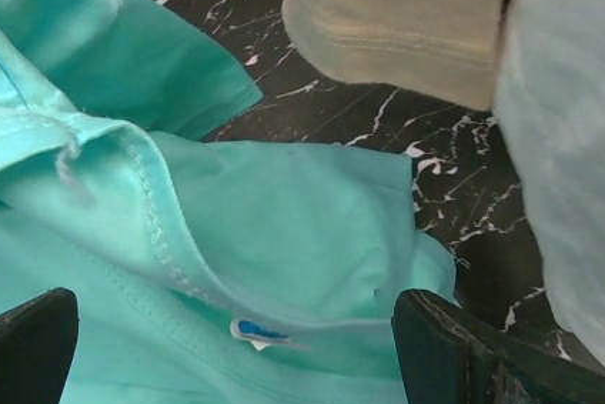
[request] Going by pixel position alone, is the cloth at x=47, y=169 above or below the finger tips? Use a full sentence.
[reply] The cloth at x=47, y=169 appears above the finger tips in the 2D image.
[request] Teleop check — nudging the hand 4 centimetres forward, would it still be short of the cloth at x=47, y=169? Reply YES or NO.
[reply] NO.
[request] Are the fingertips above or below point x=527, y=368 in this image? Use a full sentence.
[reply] In the image, the fingertips are above point x=527, y=368.
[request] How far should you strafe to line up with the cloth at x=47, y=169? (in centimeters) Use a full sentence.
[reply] To line the gripper up with the cloth at x=47, y=169, it needs to move 4.9 centimetres to the left.
